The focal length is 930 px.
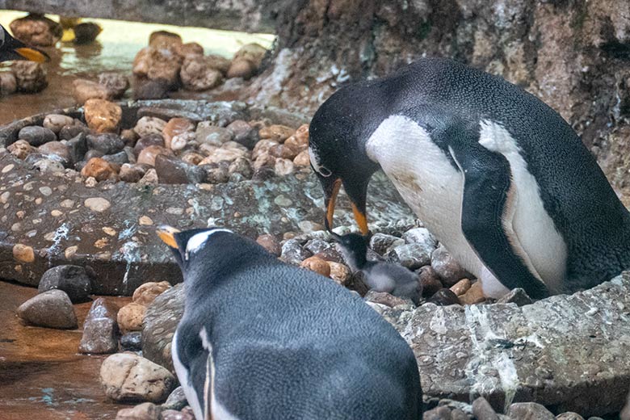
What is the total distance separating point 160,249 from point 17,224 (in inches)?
27.2

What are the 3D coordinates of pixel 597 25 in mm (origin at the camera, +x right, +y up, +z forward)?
(1422, 930, 4684)

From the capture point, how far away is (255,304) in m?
2.18

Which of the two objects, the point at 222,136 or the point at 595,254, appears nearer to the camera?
the point at 595,254

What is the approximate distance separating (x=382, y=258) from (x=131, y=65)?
436cm

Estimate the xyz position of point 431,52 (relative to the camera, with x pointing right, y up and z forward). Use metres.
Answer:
(0.71, 0.96, 5.67)

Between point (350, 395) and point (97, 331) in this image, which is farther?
point (97, 331)

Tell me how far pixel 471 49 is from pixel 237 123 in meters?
1.44

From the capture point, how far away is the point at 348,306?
218 cm

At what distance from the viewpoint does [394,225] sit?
434 centimetres

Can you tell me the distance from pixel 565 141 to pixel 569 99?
5.44 ft

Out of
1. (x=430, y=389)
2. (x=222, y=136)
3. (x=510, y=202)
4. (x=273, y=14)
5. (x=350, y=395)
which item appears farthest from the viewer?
(x=273, y=14)

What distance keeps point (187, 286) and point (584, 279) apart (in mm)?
1590

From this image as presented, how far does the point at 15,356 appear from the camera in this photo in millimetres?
3293

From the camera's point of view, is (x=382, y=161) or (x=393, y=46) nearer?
(x=382, y=161)

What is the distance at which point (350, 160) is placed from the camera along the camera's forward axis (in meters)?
3.74

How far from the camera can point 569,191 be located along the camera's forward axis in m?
3.30

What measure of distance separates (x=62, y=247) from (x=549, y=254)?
2113 millimetres

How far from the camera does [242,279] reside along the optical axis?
230 cm

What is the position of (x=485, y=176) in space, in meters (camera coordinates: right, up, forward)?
(0.59, 0.11, 3.19)

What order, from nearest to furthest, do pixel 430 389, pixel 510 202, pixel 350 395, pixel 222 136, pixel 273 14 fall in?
pixel 350 395
pixel 430 389
pixel 510 202
pixel 222 136
pixel 273 14

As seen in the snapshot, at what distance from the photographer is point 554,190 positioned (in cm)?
329

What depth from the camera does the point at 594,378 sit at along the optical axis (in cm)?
263
